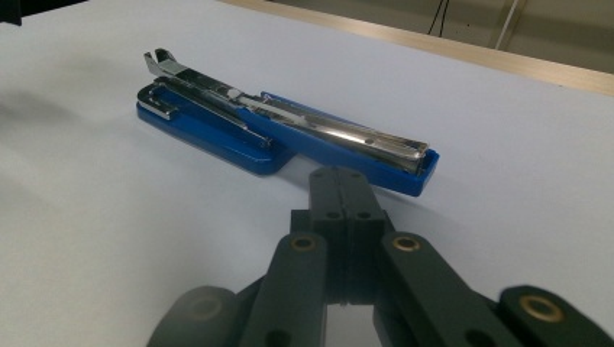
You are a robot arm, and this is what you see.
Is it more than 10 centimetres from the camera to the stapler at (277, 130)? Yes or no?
yes
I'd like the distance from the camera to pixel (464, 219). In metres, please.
0.164 metres
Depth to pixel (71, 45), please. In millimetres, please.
341 millimetres
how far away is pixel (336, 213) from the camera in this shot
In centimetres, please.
7.7 centimetres
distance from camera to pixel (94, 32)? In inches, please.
14.5 inches
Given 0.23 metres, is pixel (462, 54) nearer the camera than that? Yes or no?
no
